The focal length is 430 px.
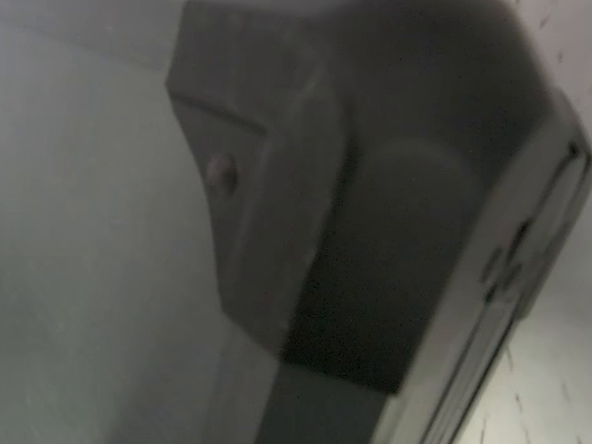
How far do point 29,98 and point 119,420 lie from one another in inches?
3.10

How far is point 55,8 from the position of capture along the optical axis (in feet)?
0.315

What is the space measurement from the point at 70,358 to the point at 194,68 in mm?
68

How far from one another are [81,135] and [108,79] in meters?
0.015

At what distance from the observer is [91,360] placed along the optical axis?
0.278 feet

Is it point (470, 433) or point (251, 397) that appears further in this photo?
point (470, 433)

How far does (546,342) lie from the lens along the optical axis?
0.423ft

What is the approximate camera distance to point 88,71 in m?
0.086

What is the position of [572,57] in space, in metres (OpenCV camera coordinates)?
(0.073, -0.040, 0.131)

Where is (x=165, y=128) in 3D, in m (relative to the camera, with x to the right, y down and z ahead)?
(-0.021, -0.014, 0.070)

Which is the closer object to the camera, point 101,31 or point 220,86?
point 220,86

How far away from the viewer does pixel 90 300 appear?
8.6 centimetres

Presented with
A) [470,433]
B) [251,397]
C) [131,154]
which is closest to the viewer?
[251,397]

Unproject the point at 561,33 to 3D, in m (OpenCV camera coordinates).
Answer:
(0.071, -0.046, 0.133)

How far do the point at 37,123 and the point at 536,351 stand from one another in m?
0.147

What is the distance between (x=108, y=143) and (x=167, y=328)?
0.117 feet

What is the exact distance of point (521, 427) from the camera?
0.131m

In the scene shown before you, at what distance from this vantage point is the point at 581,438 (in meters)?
0.122

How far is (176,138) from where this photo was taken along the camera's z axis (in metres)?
0.068

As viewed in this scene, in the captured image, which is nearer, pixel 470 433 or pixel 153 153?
pixel 153 153

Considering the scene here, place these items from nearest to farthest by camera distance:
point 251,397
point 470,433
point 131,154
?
1. point 251,397
2. point 131,154
3. point 470,433

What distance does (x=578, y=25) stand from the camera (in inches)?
5.14

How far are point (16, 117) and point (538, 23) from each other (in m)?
0.146
